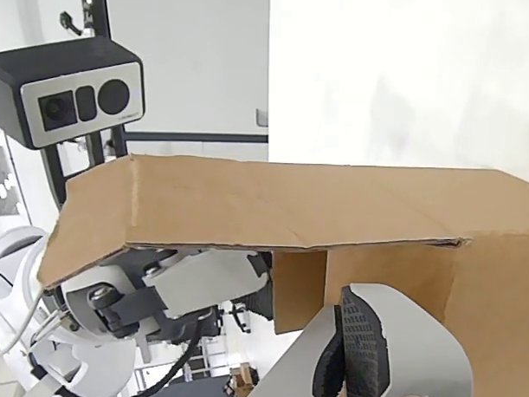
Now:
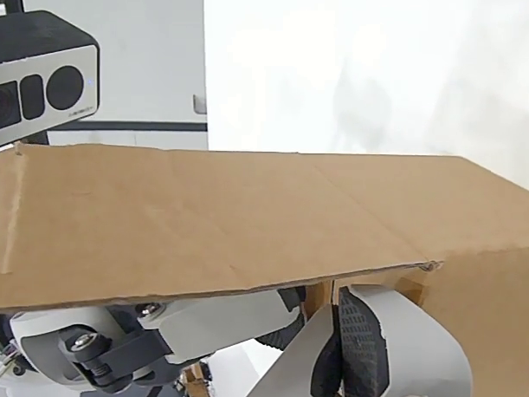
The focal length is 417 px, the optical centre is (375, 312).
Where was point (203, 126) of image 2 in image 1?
[265, 138]
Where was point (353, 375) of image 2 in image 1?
on the gripper
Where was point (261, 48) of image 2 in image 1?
[318, 62]
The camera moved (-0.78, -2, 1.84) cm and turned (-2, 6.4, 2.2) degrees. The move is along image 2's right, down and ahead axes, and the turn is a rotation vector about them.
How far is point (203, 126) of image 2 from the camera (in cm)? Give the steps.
Same point in image 1: (265, 138)
Lens distortion: small
Without the rotation = (265, 138) rotated by (2, -6.4, -2.2) degrees = (204, 119)
Disparity in y = 119 - 126 = -7 px, too small to triangulate
Depth by eye ≈ 75.9 cm
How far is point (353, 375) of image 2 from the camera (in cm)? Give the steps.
Same point in image 1: it moves with the camera, so can't triangulate
Depth by eye ≈ 11.2 cm
